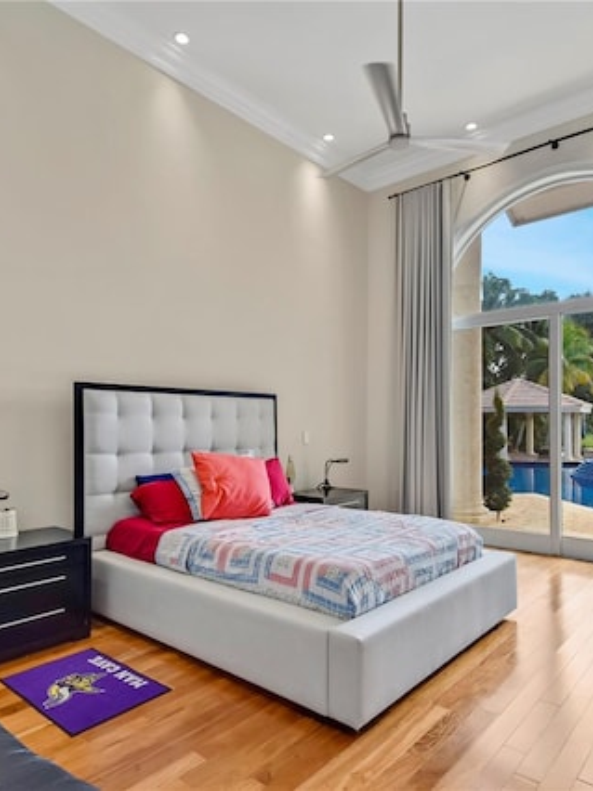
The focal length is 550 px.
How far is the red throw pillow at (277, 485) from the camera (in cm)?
417.2
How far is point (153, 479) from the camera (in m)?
3.669
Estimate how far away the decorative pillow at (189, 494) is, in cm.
353.0
